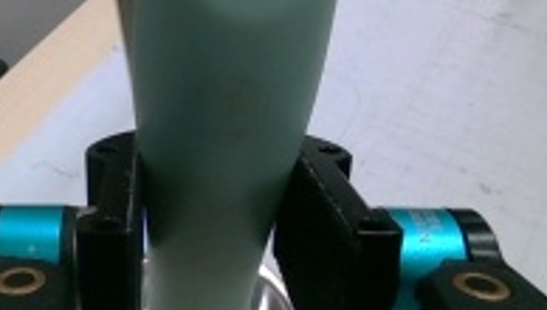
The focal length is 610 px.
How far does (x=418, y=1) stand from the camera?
621 mm

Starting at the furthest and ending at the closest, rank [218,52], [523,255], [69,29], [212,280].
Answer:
[69,29]
[523,255]
[212,280]
[218,52]

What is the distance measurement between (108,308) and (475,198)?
1.450 ft

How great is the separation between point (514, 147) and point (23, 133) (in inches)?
15.65

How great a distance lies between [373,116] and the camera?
53.0 centimetres

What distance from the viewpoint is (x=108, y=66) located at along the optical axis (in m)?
0.553

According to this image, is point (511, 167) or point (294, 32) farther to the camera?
point (511, 167)

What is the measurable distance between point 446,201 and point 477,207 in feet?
0.070

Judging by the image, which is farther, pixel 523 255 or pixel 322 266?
pixel 523 255

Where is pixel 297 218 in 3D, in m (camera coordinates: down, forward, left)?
(0.010, 0.100, -0.003)

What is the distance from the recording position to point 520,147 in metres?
0.519

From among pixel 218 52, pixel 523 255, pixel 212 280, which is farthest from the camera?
pixel 523 255

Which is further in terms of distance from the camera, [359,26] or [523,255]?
[359,26]

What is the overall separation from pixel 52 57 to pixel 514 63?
0.414m

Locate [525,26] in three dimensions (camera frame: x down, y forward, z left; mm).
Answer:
(-116, 604, -221)

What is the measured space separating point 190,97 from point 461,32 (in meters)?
0.553

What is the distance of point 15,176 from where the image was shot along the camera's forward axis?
1.557 ft

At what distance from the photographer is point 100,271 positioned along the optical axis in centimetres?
7.6

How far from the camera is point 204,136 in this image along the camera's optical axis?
0.281 feet

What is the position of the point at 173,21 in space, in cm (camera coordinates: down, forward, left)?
(-1.7, 7.6, 1.3)

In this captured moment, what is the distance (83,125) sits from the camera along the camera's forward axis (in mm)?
509

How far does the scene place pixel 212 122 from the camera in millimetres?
84

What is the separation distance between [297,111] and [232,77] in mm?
14
